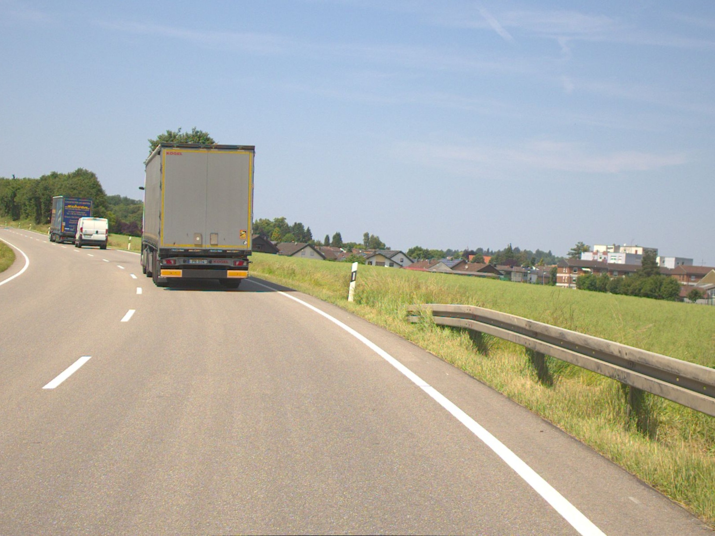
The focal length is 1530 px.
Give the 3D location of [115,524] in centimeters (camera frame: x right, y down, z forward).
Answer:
(-130, 137, 819)

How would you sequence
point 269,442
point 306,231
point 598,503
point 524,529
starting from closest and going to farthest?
point 524,529 → point 598,503 → point 269,442 → point 306,231

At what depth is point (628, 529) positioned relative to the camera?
8179 mm

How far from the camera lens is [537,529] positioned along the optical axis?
824cm

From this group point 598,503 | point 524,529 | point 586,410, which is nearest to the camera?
point 524,529

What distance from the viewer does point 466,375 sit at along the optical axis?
17.3m

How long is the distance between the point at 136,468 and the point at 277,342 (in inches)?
480

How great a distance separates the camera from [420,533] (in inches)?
317

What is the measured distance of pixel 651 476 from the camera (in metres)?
10.0

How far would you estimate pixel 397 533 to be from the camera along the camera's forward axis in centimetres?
796

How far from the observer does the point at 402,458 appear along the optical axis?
1081 cm

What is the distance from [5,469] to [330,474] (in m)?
2.15

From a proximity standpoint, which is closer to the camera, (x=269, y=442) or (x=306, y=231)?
(x=269, y=442)

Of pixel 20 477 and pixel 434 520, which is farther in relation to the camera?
pixel 20 477

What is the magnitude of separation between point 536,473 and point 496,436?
6.11 feet

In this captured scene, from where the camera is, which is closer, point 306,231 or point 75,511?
point 75,511

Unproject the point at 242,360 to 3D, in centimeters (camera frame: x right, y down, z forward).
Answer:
(-142, 114, 1891)

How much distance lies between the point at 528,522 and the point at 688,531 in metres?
0.85

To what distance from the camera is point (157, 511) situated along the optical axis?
855cm

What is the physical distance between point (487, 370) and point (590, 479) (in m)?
7.63

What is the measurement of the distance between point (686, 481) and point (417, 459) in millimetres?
2023

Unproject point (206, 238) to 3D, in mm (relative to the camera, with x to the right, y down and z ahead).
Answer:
(-3999, -784, 40516)

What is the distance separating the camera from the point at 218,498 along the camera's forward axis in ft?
29.5
